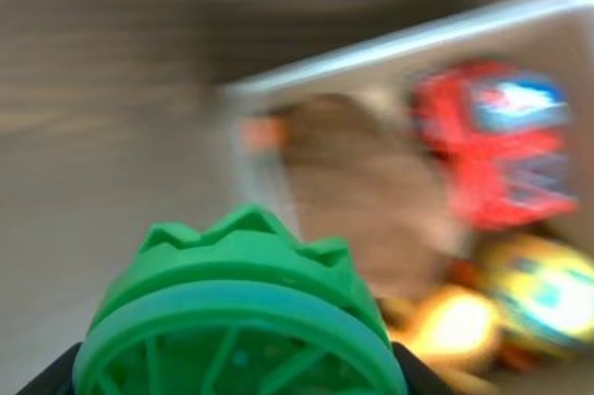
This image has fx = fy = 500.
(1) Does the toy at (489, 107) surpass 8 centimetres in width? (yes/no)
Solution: no
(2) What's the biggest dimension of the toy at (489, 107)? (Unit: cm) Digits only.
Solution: 9.0
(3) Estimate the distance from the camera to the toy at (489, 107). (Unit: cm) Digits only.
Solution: 25.5
